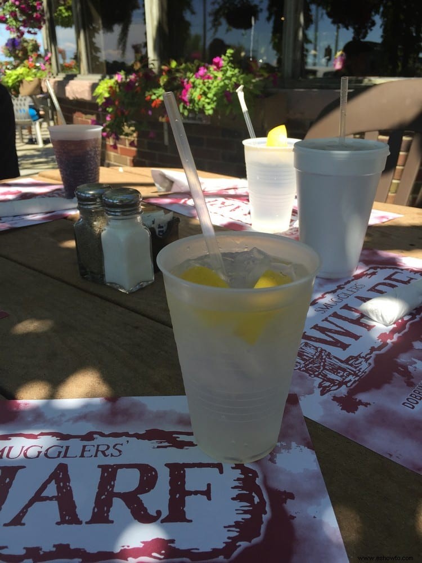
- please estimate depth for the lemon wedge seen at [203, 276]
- Its depth is about 0.426 meters.
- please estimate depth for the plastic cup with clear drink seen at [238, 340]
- Its depth is about 0.410 meters.
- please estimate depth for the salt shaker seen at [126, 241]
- Its depth is about 0.615 meters.
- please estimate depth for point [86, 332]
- Its depth is about 0.570 meters.
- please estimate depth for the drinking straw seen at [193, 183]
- Its depth is about 0.479 meters.
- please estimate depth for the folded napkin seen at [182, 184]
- Its depth is about 1.000 meters.
